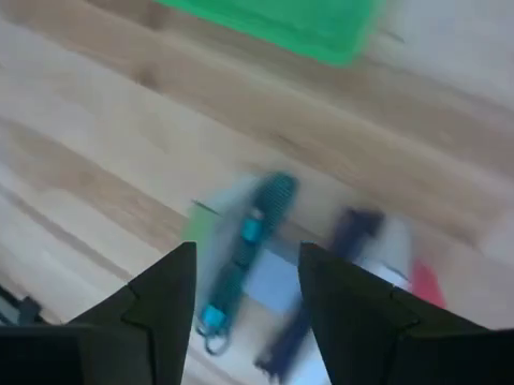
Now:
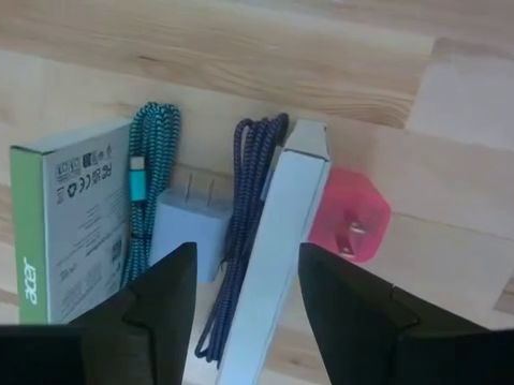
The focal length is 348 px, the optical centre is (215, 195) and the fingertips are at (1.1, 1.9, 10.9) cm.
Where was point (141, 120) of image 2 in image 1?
[267, 183]
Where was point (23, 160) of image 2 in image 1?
[200, 212]
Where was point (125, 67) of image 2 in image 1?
[265, 139]
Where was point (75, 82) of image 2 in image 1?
[224, 140]
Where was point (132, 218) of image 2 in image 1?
[240, 251]
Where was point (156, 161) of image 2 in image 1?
[271, 217]
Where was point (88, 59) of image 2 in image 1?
[239, 127]
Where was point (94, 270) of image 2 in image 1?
[205, 283]
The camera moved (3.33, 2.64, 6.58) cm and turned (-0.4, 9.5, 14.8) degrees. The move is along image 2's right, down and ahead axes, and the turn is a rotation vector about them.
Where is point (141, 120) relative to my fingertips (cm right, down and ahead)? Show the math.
Same point in image 1: (267, 183)
Lens distortion: small
Without the rotation = (267, 183) rotated by (0.4, -9.5, -14.8) degrees = (205, 175)
Shift in x = 205 - 141 = 64 px
Pixels from centre = 205 - 215 = -10 px
Depth = (focal length * move right - pixels from centre * move ahead) / shift = (348 * 3.33 - (-10) * 6.58) / 64 = (1158.84 - (-65.8)) / 64 = 1224.64 / 64 = 19.1 cm
Right of the camera = (x - centre x) * depth / focal length = (141 - 215) * 19.1 / 348 = -4.1 cm
Down from the camera = (y - centre y) * depth / focal length = (120 - 195) * 19.1 / 348 = -4.1 cm
Offset = (right, down, depth) - fingertips = (-4.1, -4.1, 19.1) - (1.1, 1.9, 10.9) = (-5.2, -6.0, 8.2) cm
Would closing now pinch that exact spot? no
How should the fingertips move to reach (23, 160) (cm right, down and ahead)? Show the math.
Same point in image 1: (200, 212)
Lens distortion: small
Without the rotation = (200, 212) rotated by (0.4, -9.5, -14.8) degrees = (147, 221)
Shift in x = 147 - 23 = 124 px
Pixels from centre = 147 - 215 = -68 px
Depth = (focal length * move right - pixels from centre * move ahead) / shift = (348 * 3.33 - (-68) * 6.58) / 124 = (1158.84 - (-447.44)) / 124 = 1606.28 / 124 = 13.0 cm
Right of the camera = (x - centre x) * depth / focal length = (23 - 215) * 13.0 / 348 = -7.2 cm
Down from the camera = (y - centre y) * depth / focal length = (160 - 195) * 13.0 / 348 = -1.3 cm
Offset = (right, down, depth) - fingertips = (-7.2, -1.3, 13.0) - (1.1, 1.9, 10.9) = (-8.3, -3.2, 2.1) cm
Would closing now pinch that exact spot? no
